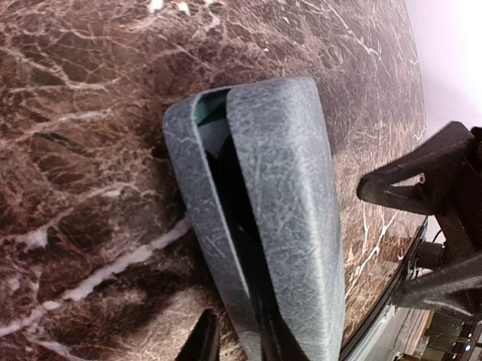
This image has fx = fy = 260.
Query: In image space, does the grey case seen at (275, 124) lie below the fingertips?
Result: No.
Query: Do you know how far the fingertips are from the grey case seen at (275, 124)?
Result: Close to 0.076 m.
